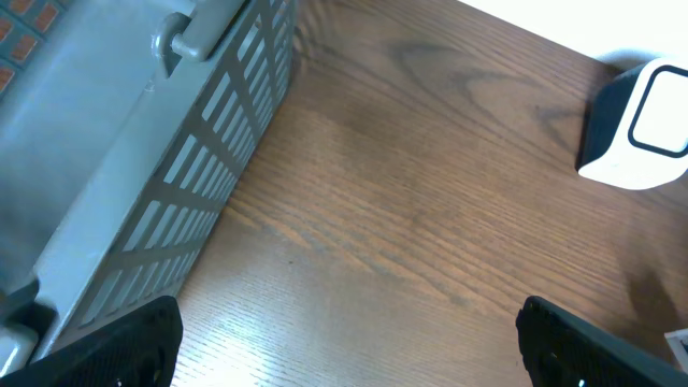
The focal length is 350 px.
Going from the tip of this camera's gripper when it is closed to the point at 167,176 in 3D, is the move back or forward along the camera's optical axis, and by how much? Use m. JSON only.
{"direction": "forward", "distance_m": 0.078}

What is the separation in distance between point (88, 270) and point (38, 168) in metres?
0.31

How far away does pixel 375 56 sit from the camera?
416mm

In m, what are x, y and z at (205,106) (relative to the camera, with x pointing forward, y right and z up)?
(0.176, -0.072, 0.044)

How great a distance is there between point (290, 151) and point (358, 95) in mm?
103

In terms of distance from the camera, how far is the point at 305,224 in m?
0.38

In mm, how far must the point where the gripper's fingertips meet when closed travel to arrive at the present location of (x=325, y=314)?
292

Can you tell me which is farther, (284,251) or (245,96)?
(284,251)

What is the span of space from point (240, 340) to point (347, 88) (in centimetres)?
30.0

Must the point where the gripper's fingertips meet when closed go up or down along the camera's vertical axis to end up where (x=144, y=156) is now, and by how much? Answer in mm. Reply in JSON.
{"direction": "up", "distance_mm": 50}

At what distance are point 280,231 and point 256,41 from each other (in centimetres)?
21.9

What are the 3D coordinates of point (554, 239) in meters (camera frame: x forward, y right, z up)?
(0.405, 0.242, -0.053)

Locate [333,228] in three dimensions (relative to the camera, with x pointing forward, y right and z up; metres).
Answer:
(0.384, -0.015, -0.038)

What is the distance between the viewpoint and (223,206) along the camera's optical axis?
354 millimetres

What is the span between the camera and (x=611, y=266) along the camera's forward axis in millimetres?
407

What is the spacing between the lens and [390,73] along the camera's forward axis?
16.34 inches

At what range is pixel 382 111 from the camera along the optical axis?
1.337 feet

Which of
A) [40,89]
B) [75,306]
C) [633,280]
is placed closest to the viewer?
[75,306]

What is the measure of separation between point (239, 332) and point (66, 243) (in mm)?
251

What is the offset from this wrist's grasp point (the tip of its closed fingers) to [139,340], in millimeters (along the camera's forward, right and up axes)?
(-14, -48, 0)

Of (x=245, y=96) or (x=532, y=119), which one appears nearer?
(x=245, y=96)

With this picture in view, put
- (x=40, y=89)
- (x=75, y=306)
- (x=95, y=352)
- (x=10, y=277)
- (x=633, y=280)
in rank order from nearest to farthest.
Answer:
1. (x=95, y=352)
2. (x=75, y=306)
3. (x=10, y=277)
4. (x=40, y=89)
5. (x=633, y=280)

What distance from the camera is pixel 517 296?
0.39m

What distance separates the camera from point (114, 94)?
37.7 cm

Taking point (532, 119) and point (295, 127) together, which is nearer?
point (295, 127)

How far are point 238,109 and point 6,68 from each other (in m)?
0.29

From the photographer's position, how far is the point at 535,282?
0.40m
